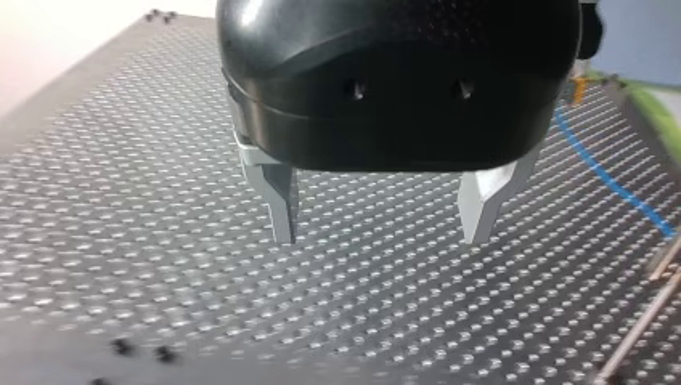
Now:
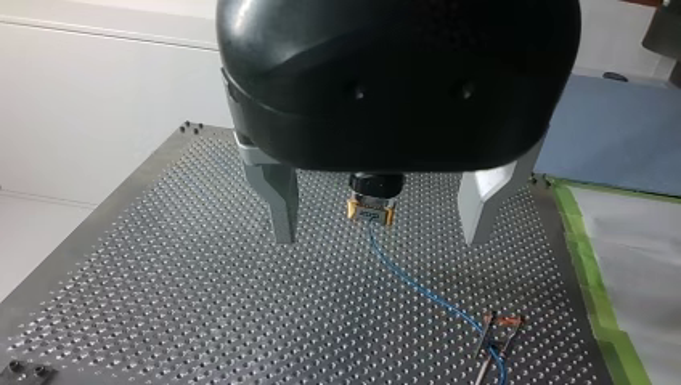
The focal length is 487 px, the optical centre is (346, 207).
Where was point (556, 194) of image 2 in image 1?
[634, 97]
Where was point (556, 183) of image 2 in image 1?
[632, 85]
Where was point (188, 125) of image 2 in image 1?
[156, 14]
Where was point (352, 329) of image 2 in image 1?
[402, 255]
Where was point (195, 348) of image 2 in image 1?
[162, 284]
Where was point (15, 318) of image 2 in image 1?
out of view
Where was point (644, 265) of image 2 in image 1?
out of view
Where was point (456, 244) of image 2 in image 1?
hidden
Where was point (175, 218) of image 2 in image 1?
[136, 114]
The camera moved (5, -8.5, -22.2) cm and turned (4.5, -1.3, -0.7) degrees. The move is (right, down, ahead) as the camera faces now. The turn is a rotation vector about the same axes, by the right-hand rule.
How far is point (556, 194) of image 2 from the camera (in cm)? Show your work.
Same point in image 1: (634, 97)
Lens distortion: small
Without the rotation = (634, 97) rotated by (-4.5, 1.3, 0.7) degrees = (646, 139)
Parallax in x = 646 - 556 = 90 px
Pixels from centre = 646 - 346 = 300 px
Depth = (focal length * move right - pixels from centre * move ahead) / parallax = (487 * 5 - 300 * (-22.2)) / 90 = (2435 - (-6660)) / 90 = 9095 / 90 = 101.1 cm
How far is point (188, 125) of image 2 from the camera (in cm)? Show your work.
Same point in image 1: (156, 14)
Lens distortion: small
Without the rotation = (156, 14) rotated by (-4.5, 1.3, 0.7) degrees = (176, 56)
Parallax in y = 56 - 125 = -69 px
Pixels from centre = 56 - 207 = -151 px
Depth = (focal length * move down - pixels from centre * move ahead) / parallax = (487 * (-8.5) - (-151) * (-22.2)) / (-69) = (-4139.5 - 3352.2) / (-69) = -7491.7 / (-69) = 108.6 cm
